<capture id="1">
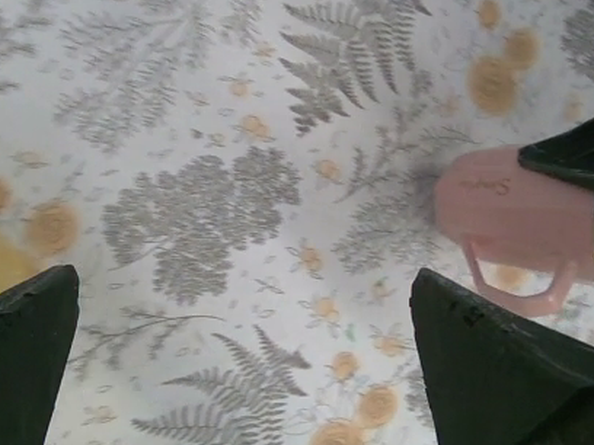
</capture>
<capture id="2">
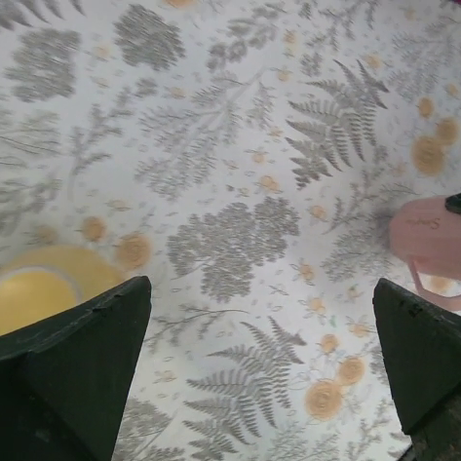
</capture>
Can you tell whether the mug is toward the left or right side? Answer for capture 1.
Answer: right
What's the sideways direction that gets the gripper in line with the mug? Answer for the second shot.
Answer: right
